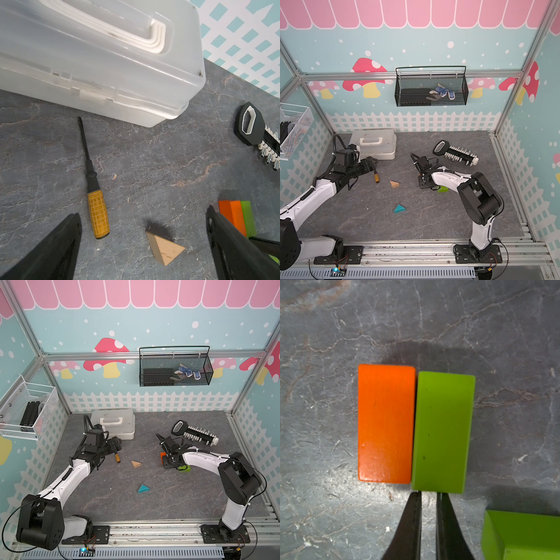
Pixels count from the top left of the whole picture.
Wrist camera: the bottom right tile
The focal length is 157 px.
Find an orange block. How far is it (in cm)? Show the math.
Position in the image: (385, 423)
Edge pixels: (357, 423), (414, 424)
Apparent size = √((414 - 357)² + (424 - 423)²) = 57 px
True size ≈ 3.0 cm
Depth = focal length × true size / apparent size = 157 × 3.0 / 57 = 8.3 cm
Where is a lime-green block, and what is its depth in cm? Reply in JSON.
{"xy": [442, 433], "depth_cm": 8.4}
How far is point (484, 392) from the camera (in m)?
0.113
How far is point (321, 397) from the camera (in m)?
0.113
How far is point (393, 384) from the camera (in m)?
0.084
